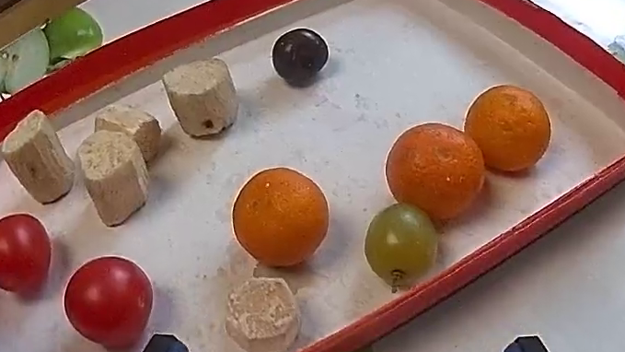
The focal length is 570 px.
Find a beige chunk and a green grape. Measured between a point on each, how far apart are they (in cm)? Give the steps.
Beige chunk: pixel (33, 150), depth ≈ 22.3 cm
Green grape: pixel (401, 238), depth ≈ 18.8 cm
Difference in the image plane ≈ 16.0 cm
Depth difference = 22.3 − 18.8 = 3.5 cm
Distance = √(difference in the image plane² + depth difference²) = √(16.0² + 3.5²) = 16.4 cm
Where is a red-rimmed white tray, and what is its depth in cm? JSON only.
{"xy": [417, 29], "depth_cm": 30.1}
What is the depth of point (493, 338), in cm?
18.4
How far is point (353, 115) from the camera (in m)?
0.260
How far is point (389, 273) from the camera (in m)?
0.191
